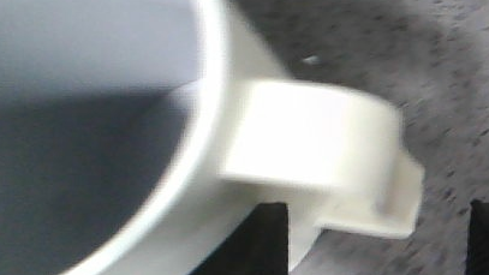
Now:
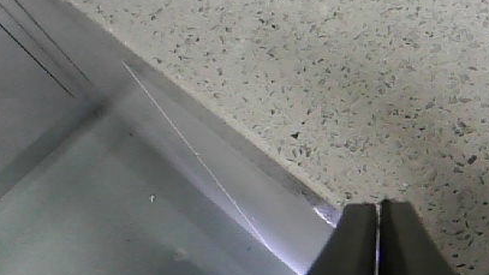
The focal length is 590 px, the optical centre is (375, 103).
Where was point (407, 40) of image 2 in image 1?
out of view
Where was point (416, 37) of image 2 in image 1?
out of view
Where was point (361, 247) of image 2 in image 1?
on the gripper
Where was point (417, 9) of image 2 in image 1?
out of view
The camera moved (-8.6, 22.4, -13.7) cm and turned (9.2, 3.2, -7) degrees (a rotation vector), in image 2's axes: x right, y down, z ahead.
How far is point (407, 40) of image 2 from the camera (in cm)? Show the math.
Match in image 1: out of view, so can't triangulate
Depth ≈ 24.1 cm
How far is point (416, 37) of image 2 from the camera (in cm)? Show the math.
Match in image 1: out of view, so can't triangulate
Depth ≈ 24.1 cm
